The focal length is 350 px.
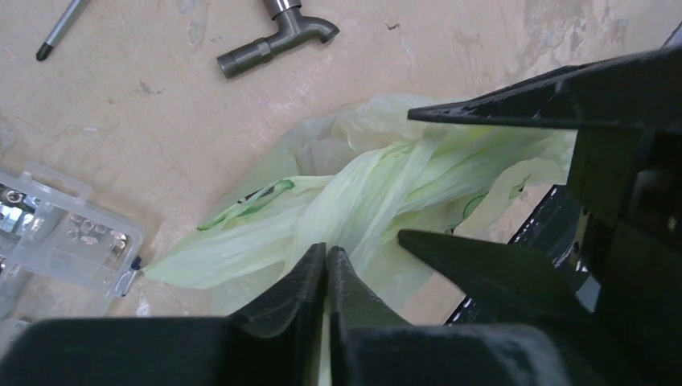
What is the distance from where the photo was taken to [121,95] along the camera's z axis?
27.7cm

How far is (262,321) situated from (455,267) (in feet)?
0.361

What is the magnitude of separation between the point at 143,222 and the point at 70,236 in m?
0.052

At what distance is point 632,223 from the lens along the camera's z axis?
120 millimetres

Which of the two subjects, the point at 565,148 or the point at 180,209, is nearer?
the point at 565,148

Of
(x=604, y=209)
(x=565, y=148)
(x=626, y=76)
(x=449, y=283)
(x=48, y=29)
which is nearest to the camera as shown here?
(x=626, y=76)

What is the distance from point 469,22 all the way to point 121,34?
32.0 centimetres

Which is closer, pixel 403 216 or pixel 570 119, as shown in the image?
pixel 570 119

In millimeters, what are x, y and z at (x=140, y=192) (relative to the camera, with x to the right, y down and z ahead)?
(-173, -3, 287)

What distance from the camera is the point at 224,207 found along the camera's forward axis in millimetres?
298

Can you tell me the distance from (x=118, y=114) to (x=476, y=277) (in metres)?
0.292

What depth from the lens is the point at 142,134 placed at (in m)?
0.284

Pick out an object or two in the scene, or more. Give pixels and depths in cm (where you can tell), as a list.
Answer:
- clear compartment box [60, 233]
- grey metal tap [277, 36]: 28.8 cm

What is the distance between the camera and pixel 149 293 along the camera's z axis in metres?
0.296

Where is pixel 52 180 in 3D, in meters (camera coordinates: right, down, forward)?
(-0.231, -0.012, 0.268)

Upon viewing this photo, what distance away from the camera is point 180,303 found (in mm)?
304

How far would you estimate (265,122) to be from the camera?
30.9cm

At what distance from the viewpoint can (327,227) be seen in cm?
15.0
